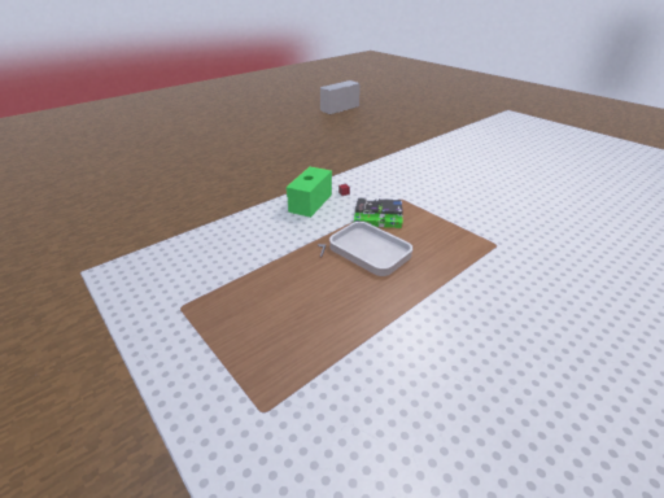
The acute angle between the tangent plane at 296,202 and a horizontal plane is 90 deg.
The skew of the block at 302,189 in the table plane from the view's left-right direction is 66 deg.
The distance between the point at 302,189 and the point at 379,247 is 19.3 centimetres.
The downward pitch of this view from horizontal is 36 deg.
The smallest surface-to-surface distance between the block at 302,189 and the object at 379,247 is 9.3 centimetres.
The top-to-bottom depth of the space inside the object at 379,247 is 1.2 centimetres.
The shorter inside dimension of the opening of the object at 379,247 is 8.6 centimetres.
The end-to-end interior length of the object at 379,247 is 12.6 centimetres.
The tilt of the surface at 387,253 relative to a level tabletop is 1 deg.
